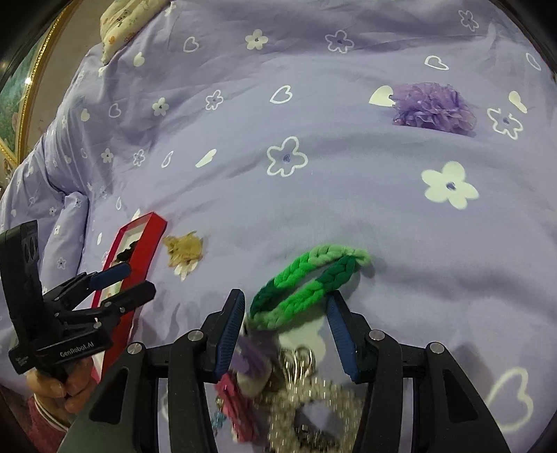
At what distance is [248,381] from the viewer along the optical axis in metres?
0.11

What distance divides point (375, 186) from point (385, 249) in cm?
4.9

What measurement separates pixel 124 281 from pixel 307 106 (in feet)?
1.04

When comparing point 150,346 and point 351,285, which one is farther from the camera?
point 150,346

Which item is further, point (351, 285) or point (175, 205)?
point (175, 205)

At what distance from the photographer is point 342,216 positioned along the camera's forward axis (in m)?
0.14

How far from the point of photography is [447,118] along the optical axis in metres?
0.11

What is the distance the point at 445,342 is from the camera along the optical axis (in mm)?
78

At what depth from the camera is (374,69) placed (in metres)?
0.20

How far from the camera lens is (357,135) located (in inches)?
6.23

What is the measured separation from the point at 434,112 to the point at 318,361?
198mm

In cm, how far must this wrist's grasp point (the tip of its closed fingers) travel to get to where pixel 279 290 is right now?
0.7

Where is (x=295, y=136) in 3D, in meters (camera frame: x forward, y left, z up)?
(0.189, -0.011, 0.098)

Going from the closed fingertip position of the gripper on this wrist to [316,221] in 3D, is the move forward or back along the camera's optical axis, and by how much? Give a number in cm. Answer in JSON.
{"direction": "forward", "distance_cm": 2.2}

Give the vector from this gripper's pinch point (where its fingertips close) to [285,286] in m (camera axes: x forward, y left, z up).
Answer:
(0.004, -0.001, 0.006)

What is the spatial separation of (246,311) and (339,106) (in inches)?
9.10

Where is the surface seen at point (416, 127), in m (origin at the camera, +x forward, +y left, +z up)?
(0.132, -0.108, 0.091)

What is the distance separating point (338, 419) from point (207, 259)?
0.549 ft

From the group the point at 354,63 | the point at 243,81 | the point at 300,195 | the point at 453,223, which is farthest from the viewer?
the point at 243,81

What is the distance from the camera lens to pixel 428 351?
0.204 ft

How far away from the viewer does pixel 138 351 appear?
0.06m

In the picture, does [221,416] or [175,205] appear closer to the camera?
[221,416]

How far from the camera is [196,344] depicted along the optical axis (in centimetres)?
7.1

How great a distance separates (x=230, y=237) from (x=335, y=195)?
3.81 inches

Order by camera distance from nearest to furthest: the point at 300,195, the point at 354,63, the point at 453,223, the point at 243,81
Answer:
the point at 453,223 → the point at 300,195 → the point at 354,63 → the point at 243,81

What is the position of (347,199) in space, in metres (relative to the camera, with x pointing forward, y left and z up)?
(0.146, -0.045, 0.028)

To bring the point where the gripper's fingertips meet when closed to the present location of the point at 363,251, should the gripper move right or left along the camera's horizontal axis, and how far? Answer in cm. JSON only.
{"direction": "right", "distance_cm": 4.7}
